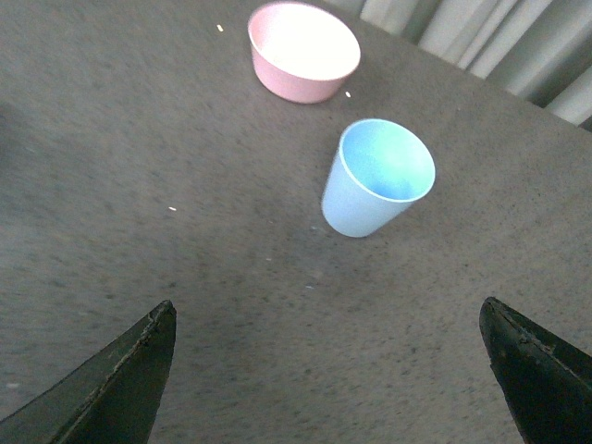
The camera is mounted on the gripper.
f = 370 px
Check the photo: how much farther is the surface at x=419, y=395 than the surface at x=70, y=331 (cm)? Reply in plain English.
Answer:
My estimate is 4.3 cm.
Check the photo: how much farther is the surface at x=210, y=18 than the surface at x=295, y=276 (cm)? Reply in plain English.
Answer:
My estimate is 14.0 cm.
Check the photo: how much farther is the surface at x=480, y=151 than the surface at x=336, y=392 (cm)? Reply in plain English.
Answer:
My estimate is 19.2 cm.
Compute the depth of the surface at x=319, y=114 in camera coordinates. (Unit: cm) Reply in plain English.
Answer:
The surface at x=319, y=114 sits about 41.1 cm away.
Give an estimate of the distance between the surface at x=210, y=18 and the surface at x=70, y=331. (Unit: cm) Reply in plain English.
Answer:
Close to 38.5 cm.
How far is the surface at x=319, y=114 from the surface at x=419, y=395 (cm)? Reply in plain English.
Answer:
Around 29.4 cm.
